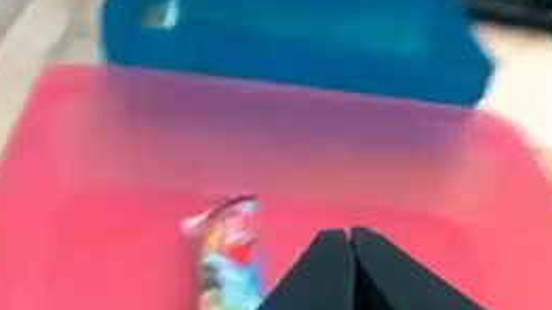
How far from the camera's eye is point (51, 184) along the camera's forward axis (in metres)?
0.358

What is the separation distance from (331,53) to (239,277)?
6.36 inches

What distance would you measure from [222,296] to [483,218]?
0.170 meters

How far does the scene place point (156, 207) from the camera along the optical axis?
0.370 m

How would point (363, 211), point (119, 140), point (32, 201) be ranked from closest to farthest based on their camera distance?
point (32, 201) → point (119, 140) → point (363, 211)

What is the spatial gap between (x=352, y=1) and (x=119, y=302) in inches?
14.01

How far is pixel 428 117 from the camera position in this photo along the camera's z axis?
375 mm

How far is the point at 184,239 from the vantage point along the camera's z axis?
0.352 metres

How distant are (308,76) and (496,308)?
0.169 meters

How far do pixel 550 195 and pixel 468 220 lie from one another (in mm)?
71

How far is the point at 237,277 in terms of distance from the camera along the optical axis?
0.302m

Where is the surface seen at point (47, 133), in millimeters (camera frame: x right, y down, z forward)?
(-115, -11, 343)

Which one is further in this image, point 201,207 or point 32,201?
point 201,207

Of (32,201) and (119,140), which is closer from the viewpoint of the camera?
(32,201)

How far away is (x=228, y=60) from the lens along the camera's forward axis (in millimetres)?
407

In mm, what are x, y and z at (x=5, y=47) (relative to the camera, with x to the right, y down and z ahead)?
(-194, -77, 489)

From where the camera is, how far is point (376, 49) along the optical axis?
59.6cm

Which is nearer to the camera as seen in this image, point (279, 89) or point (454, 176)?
point (279, 89)

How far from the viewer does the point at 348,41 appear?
23.30 inches

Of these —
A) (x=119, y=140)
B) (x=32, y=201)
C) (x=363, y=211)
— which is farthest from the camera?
(x=363, y=211)

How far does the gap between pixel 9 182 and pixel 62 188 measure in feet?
0.265

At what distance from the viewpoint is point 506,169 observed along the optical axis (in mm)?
366

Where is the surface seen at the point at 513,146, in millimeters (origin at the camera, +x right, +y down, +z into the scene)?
(127, -5, 364)
